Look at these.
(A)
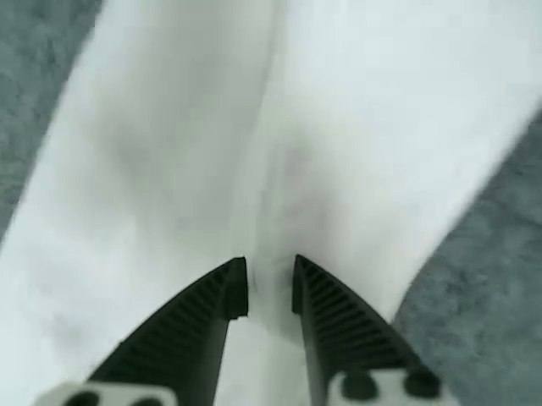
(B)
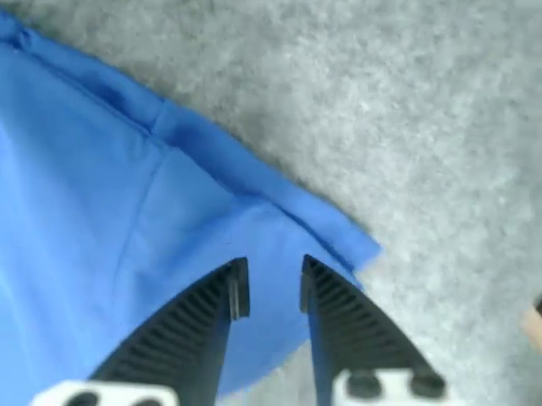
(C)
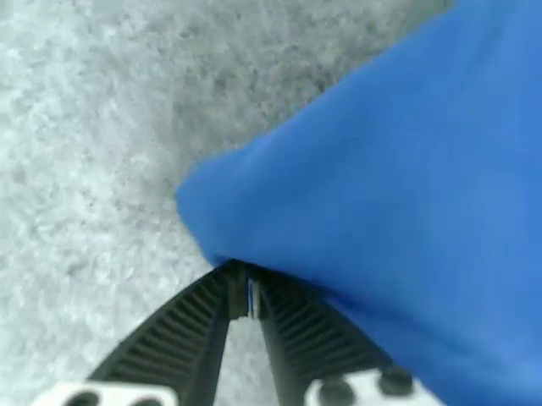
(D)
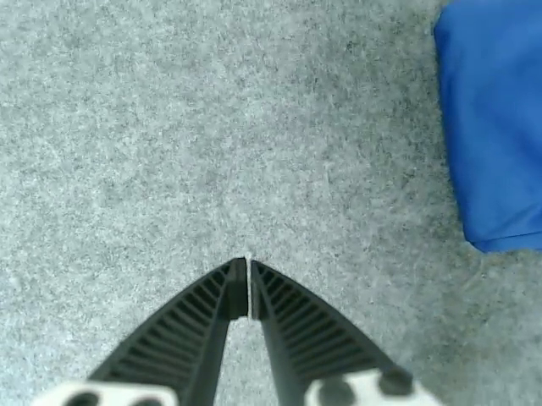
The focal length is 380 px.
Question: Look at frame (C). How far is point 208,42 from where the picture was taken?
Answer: 10.9cm

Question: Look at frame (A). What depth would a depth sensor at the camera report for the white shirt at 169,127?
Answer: 14.5cm

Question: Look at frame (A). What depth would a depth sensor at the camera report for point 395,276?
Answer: 14.1cm

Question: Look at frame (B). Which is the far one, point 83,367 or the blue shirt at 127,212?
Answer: Point 83,367

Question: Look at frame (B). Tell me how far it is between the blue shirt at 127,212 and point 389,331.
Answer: 9.7cm

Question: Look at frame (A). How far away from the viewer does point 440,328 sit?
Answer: 14.4cm

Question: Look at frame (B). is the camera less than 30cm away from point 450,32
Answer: Yes

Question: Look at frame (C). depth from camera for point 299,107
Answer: 11.3cm

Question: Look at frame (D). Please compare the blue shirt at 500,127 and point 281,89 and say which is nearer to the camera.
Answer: The blue shirt at 500,127

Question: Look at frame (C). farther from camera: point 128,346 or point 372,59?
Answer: Point 372,59

